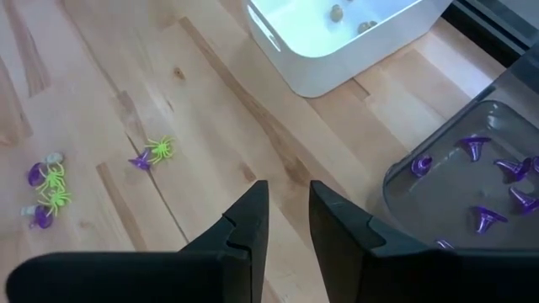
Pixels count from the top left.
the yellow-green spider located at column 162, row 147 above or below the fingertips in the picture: above
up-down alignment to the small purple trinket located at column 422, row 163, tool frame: down: 4.4 centimetres
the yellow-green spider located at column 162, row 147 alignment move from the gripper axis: left: 12.0 centimetres; down: 4.2 centimetres
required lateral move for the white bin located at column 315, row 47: right
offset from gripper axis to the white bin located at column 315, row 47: right: 4.1 centimetres; up: 5.6 centimetres
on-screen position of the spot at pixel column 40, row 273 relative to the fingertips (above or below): below
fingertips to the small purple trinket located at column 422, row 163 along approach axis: 13.4 centimetres
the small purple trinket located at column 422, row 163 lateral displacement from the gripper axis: right: 13.1 centimetres
